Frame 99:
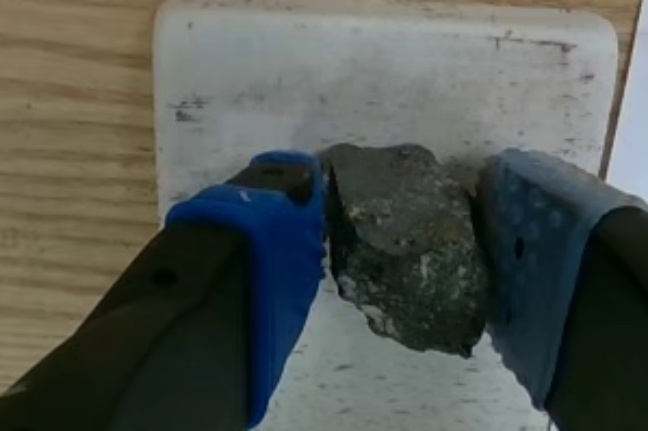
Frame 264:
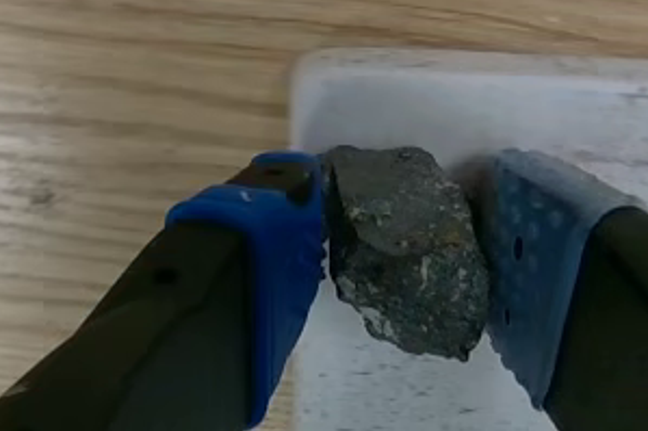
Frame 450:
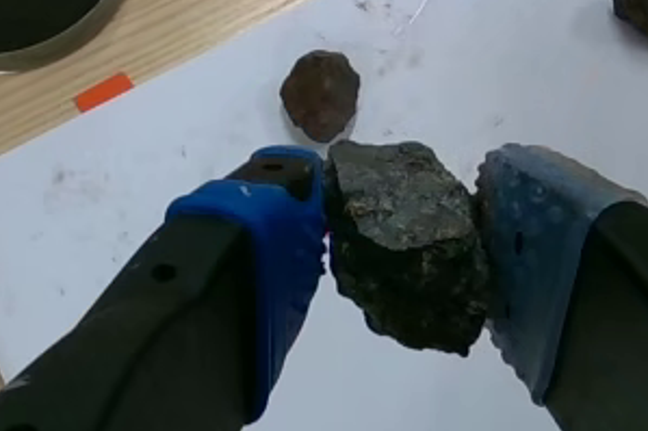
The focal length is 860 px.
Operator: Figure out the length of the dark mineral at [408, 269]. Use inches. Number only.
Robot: 1.4
